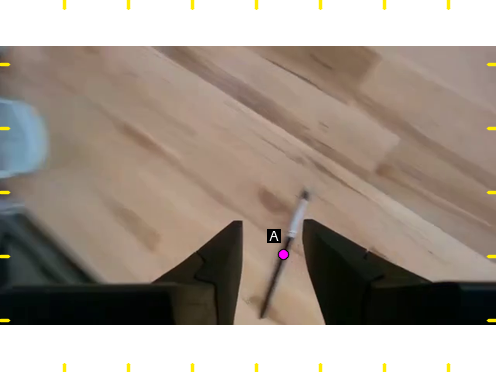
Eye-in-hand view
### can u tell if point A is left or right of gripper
right

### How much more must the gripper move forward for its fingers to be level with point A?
11.7 cm

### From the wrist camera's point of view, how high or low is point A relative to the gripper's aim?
9.9 cm down

